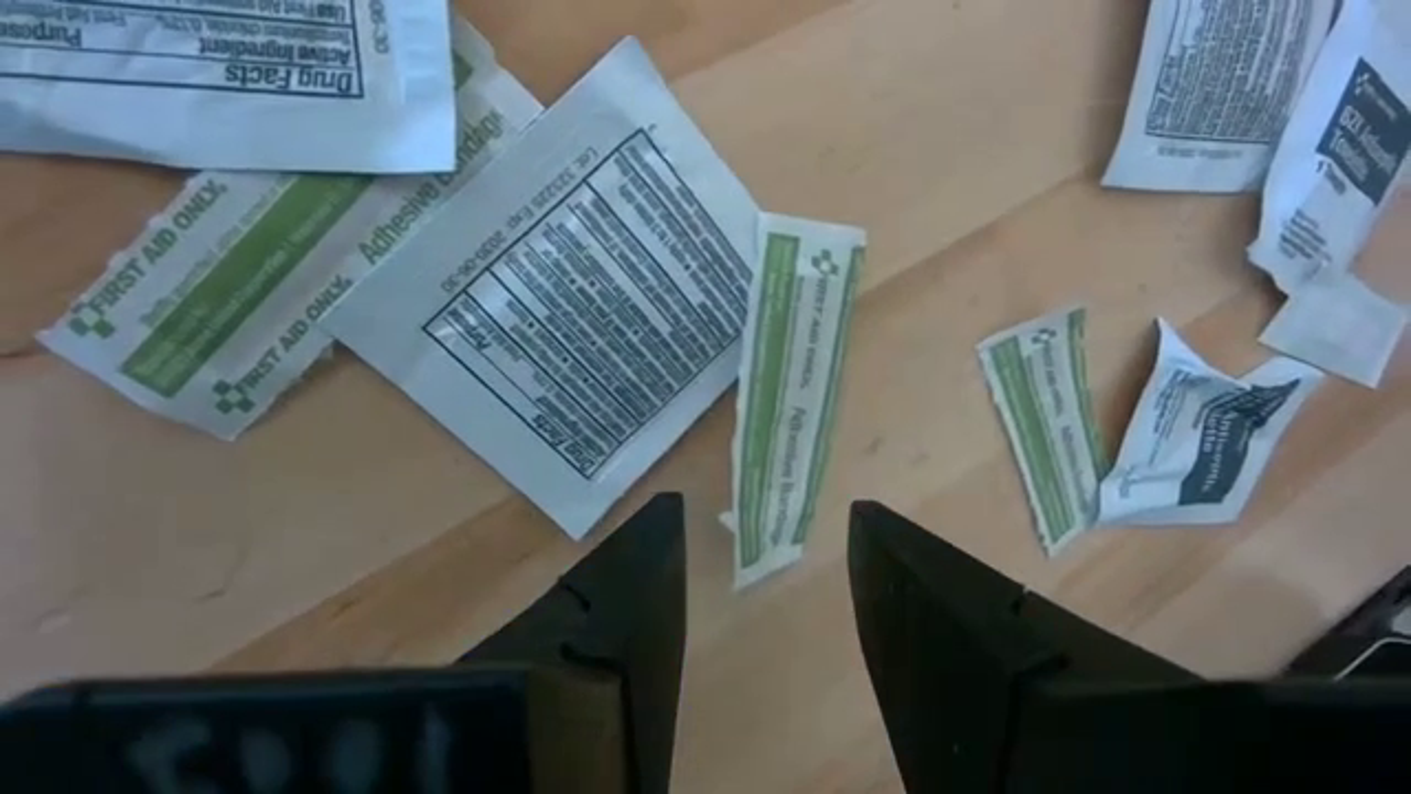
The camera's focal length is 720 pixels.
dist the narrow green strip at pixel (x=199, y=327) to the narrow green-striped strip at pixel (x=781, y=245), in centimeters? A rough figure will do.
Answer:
Approx. 8 centimeters
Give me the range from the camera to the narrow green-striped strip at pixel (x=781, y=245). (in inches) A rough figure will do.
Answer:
Approx. 4 inches
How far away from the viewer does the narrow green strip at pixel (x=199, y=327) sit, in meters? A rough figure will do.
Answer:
Approx. 0.09 meters
